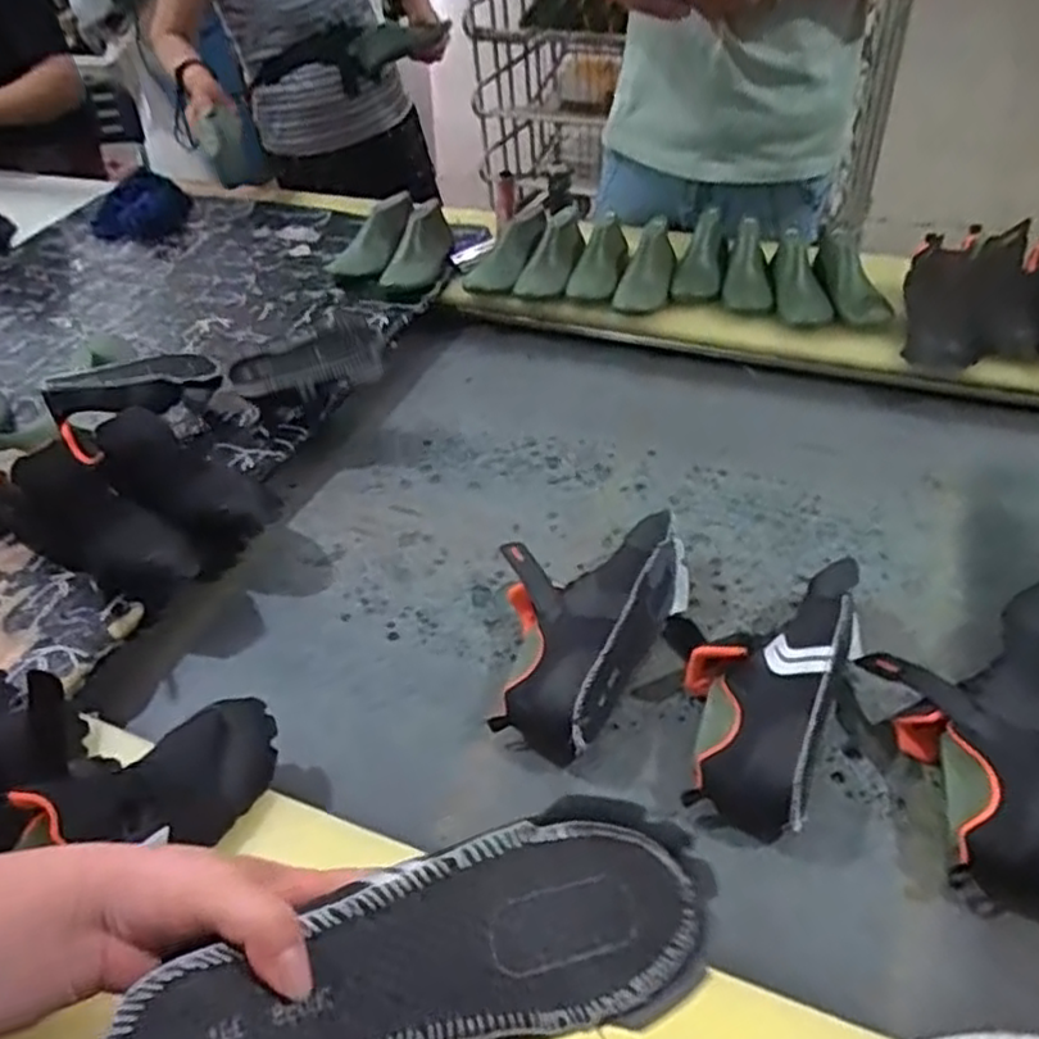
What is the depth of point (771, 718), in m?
0.70
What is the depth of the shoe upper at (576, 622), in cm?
78.8
